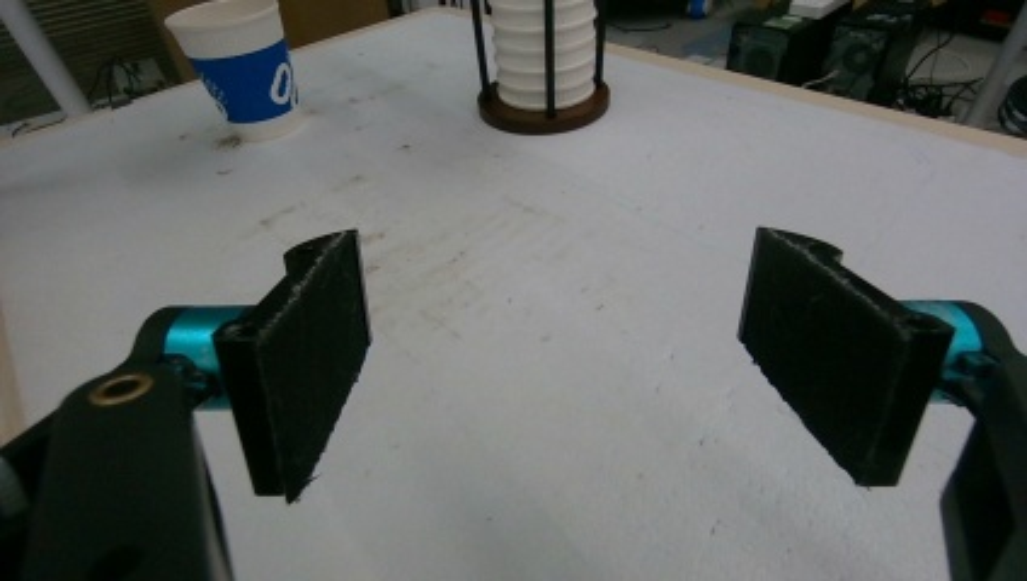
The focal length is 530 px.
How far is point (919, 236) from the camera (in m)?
0.275
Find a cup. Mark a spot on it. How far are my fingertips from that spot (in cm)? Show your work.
Where the fingertips would meet: at (554, 320), depth ≈ 11.2 cm
Cup: at (228, 35), depth ≈ 36.9 cm
Forward = object depth − fingertip depth = 36.9 − 11.2 = 25.7 cm
Right of the fingertips ≈ -20.9 cm
Down from the fingertips ≈ -18.6 cm
Distance = √(forward² + right² + down²) = √(25.7² + (-20.9)² + (-18.6)²) = 38.0 cm
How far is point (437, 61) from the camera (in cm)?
54.2
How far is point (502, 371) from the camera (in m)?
0.231
